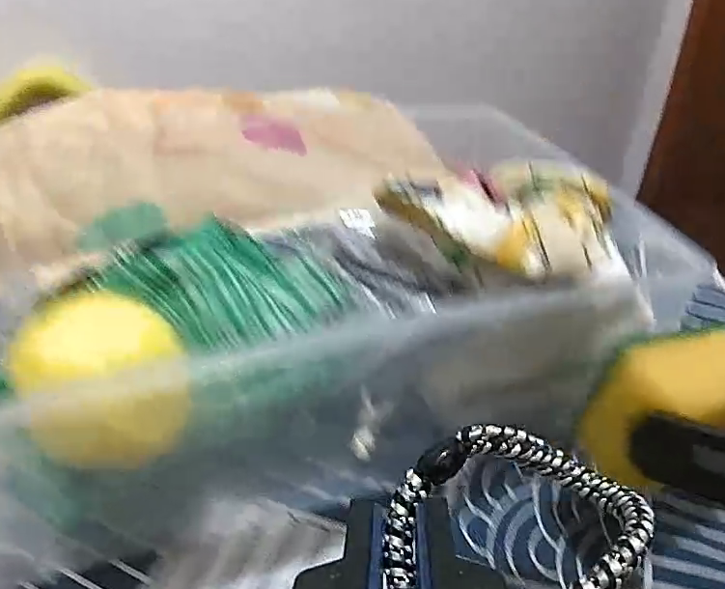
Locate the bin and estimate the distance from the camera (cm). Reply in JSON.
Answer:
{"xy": [228, 421], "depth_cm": 13.7}

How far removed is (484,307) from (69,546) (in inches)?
5.23

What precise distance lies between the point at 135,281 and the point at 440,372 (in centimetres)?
9.7

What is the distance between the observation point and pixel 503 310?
15.2 centimetres

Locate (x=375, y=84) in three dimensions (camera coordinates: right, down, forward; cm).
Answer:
(3.0, -61.9, 167.2)

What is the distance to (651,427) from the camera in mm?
139

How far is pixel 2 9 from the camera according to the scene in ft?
3.62

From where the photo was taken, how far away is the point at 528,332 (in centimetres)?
16.3

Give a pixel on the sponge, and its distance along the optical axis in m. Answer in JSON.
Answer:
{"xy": [682, 402], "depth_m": 0.140}

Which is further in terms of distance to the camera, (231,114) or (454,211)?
(231,114)

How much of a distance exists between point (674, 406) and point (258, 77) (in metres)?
1.55

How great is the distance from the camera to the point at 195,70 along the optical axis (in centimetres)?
142.4

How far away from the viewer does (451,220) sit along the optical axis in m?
0.18

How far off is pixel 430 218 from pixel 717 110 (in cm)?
222.4

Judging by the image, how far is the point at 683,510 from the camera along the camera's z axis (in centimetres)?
18.5

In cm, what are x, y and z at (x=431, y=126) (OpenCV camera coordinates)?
(3.4, -8.8, 29.9)

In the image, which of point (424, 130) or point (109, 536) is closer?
point (109, 536)

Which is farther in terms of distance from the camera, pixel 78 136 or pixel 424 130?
pixel 78 136

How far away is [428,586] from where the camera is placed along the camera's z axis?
8.9cm
